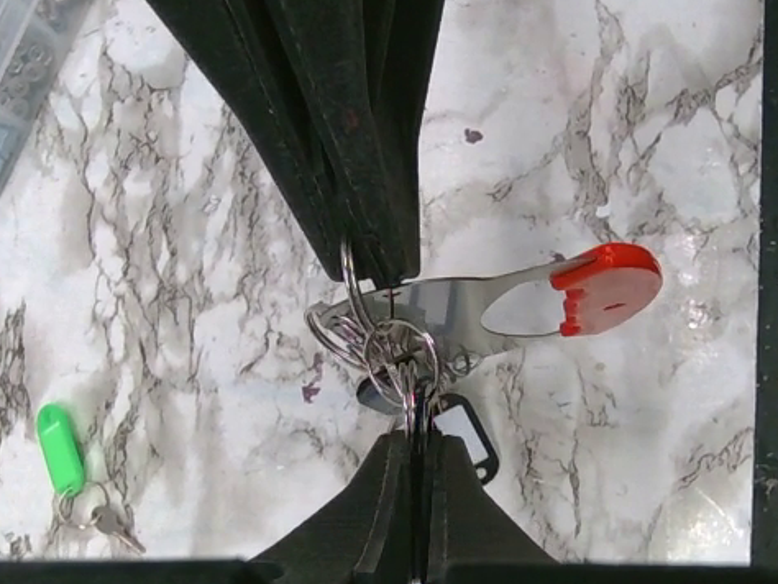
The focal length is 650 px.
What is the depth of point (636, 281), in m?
0.164
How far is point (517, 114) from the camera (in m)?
0.323
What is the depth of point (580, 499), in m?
0.293
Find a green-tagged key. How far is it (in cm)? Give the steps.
Pixel: (56, 432)
Endpoints: (47, 404), (73, 496)
Apparent size = √((73 − 47)² + (496 − 404)²) = 96 px
Real size ≈ 4.9 cm
Distance from the camera = focal length × real size / apparent size = 650 × 4.9 / 96 = 33.2 cm
